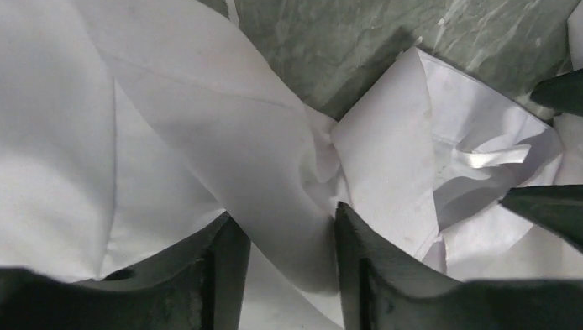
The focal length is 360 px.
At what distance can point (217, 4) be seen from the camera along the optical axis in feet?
0.382

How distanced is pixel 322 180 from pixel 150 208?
0.211ft

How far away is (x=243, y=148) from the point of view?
11.4 cm

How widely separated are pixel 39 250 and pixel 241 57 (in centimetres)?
9.5

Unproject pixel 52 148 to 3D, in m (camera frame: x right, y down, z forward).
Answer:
(-0.073, -0.005, 0.113)

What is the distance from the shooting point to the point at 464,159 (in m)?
0.199

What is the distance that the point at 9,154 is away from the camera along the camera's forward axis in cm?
10.9

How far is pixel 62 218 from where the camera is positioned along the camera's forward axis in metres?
0.124

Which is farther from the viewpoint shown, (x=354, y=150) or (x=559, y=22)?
(x=559, y=22)

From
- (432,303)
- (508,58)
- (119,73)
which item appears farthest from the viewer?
(508,58)

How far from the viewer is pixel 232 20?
12.1cm

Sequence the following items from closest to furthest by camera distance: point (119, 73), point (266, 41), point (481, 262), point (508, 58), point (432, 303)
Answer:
point (432, 303), point (119, 73), point (266, 41), point (508, 58), point (481, 262)

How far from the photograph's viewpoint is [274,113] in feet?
0.381

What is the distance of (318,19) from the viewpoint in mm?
132

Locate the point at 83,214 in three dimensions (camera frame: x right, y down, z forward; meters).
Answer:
(-0.071, 0.017, 0.127)

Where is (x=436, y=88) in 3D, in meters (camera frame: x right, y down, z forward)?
(0.068, -0.036, 0.166)

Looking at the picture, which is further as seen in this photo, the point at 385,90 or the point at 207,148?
the point at 385,90

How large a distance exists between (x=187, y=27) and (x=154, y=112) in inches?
1.04

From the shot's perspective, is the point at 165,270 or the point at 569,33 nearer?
the point at 165,270

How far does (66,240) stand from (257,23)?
100 mm

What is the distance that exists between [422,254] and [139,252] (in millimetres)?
139

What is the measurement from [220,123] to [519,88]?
17.8 cm

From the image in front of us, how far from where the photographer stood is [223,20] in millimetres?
109
